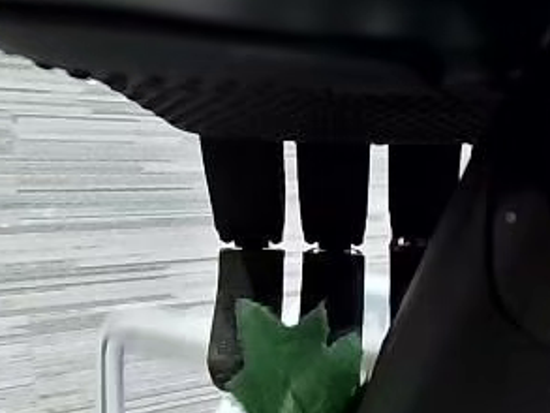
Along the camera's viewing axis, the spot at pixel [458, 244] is 6.5 cm out.
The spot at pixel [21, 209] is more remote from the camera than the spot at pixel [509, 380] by 112.9 cm.
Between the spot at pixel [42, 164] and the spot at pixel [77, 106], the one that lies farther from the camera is the spot at pixel [77, 106].
